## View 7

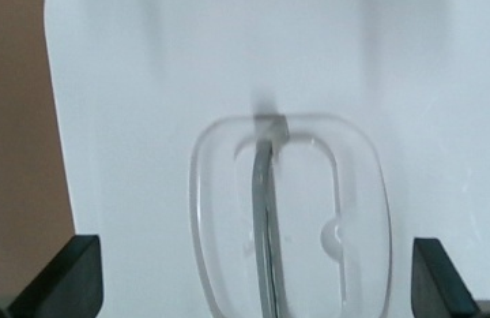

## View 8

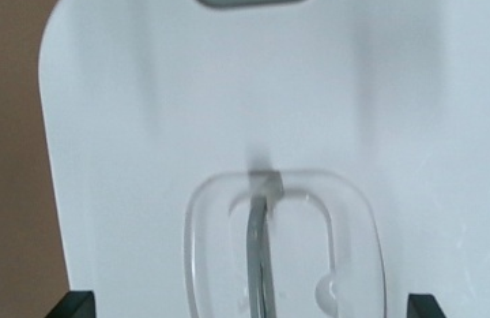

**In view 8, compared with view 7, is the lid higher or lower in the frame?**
lower

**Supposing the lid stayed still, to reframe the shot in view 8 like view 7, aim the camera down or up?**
down

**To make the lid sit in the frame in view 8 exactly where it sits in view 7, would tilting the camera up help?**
no

